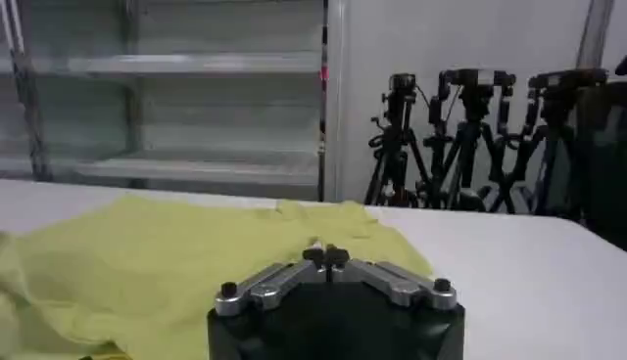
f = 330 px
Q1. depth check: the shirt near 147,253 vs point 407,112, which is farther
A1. Point 407,112.

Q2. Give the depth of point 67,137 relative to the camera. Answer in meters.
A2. About 1.151 m.

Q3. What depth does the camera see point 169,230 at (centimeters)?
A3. About 44.8 cm.

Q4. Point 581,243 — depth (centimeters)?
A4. About 42.8 cm.

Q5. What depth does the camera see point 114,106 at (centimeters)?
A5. About 137.7 cm.

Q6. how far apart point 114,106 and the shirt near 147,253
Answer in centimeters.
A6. About 127.5 cm.

